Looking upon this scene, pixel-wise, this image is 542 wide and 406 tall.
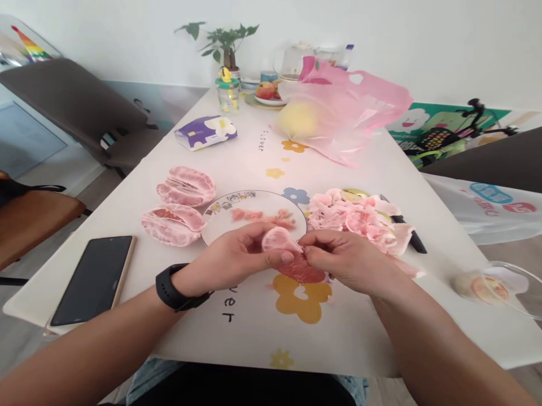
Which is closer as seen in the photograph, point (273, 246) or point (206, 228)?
point (273, 246)

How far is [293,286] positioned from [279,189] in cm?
27.8

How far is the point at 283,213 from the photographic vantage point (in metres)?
0.373

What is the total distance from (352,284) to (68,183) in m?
1.907

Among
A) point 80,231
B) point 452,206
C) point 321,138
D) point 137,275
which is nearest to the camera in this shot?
point 137,275

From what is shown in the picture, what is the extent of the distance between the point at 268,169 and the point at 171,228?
318mm

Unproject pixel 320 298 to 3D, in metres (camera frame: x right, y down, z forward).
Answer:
(0.079, 0.204, 0.286)

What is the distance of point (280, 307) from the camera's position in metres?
0.272

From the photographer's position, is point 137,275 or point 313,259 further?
point 137,275

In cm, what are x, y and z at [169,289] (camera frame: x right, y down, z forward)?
(-11.3, 12.8, 18.6)

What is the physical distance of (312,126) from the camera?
1.563ft

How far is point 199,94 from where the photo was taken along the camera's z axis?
1.033 m

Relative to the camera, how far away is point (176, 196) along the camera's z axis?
0.347 m

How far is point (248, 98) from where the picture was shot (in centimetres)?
83.7

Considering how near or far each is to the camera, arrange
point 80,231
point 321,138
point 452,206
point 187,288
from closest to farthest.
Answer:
1. point 187,288
2. point 80,231
3. point 321,138
4. point 452,206

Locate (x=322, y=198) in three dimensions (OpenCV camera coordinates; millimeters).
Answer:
(111, -13, 385)

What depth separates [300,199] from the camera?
0.430 meters

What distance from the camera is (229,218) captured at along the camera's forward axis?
35.5cm

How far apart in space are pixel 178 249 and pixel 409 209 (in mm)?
520

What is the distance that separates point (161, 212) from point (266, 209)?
0.203 metres

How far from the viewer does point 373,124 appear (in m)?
0.434

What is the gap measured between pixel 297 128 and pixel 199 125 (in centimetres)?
29.0

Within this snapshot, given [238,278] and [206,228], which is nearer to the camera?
[238,278]
